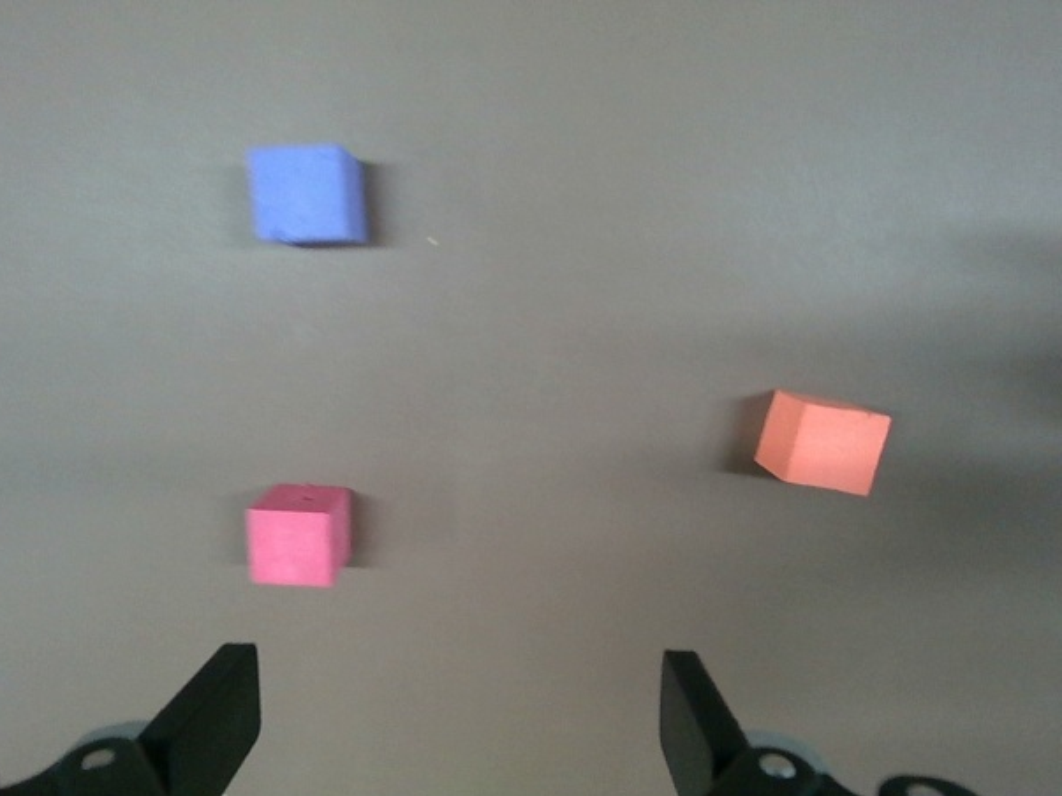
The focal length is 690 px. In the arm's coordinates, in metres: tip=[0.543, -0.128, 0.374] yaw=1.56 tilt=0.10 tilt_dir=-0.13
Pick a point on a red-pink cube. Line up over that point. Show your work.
Red-pink cube: pixel (300, 532)
Going straight down, the gripper lands at: (496, 417)
Gap right in the picture ≈ -0.145 m
Gap up in the picture ≈ -0.074 m
Picture right, in the arm's axes = (cos(yaw), sin(yaw)) = (cos(1.56), sin(1.56)) = (0.011, 1.000)
Picture up, in the arm's axes = (-sin(yaw), cos(yaw)) = (-1.000, 0.011)
Move = gap right × picture right + gap up × picture up = -0.145 × (0.011, 1.000) + (-0.074) × (-1.000, 0.011) = (0.072, -0.146) m
New position = tip + move = (0.543, -0.128) + (0.072, -0.146) = (0.615, -0.274) m
Distance to move = √(0.072² + (-0.146)²) = 0.163 m
Lined up before moving (within 0.02 m)? 0.163 ≥ 0.02, so no
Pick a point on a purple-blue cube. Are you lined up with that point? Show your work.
Purple-blue cube: pixel (305, 189)
Going straight down, the gripper lands at: (496, 417)
Gap right in the picture ≈ -0.121 m
Gap up in the picture ≈ 0.166 m
Picture right, in the arm's axes = (cos(yaw), sin(yaw)) = (cos(1.56), sin(1.56)) = (0.011, 1.000)
Picture up, in the arm's axes = (-sin(yaw), cos(yaw)) = (-1.000, 0.011)
Move = gap right × picture right + gap up × picture up = -0.121 × (0.011, 1.000) + 0.166 × (-1.000, 0.011) = (-0.167, -0.119) m
New position = tip + move = (0.543, -0.128) + (-0.167, -0.119) = (0.376, -0.247) m
Distance to move = √((-0.167)² + (-0.119)²) = 0.205 m
Lined up (within 0.02 m)? 0.205 ≥ 0.02, so no
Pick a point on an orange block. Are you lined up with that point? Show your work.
Orange block: pixel (821, 442)
Going straight down, the gripper lands at: (496, 417)
Gap right in the picture ≈ 0.230 m
Gap up in the picture ≈ -0.012 m
Picture right, in the arm's axes = (cos(yaw), sin(yaw)) = (cos(1.56), sin(1.56)) = (0.011, 1.000)
Picture up, in the arm's axes = (-sin(yaw), cos(yaw)) = (-1.000, 0.011)
Move = gap right × picture right + gap up × picture up = 0.230 × (0.011, 1.000) + (-0.012) × (-1.000, 0.011) = (0.015, 0.230) m
New position = tip + move = (0.543, -0.128) + (0.015, 0.230) = (0.558, 0.102) m
Distance to move = √(0.015² + 0.230²) = 0.230 m
Lined up (within 0.02 m)? 0.230 ≥ 0.02, so no
